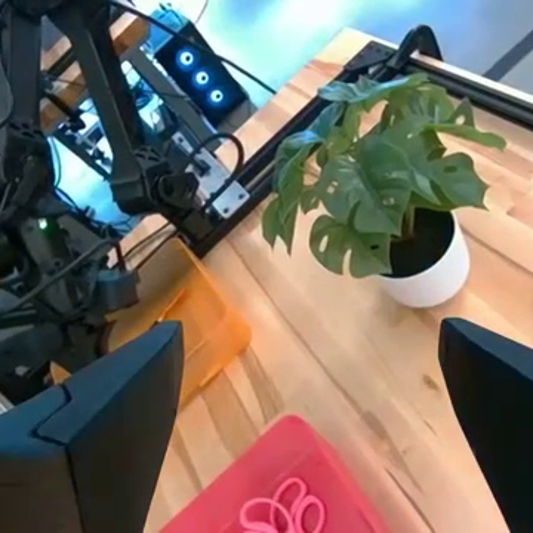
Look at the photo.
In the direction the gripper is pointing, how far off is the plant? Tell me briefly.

Approximately 24.4 cm.

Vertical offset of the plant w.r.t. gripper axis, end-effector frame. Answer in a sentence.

Move 0.2 cm up.

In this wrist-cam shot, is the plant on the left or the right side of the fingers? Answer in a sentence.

That's right.

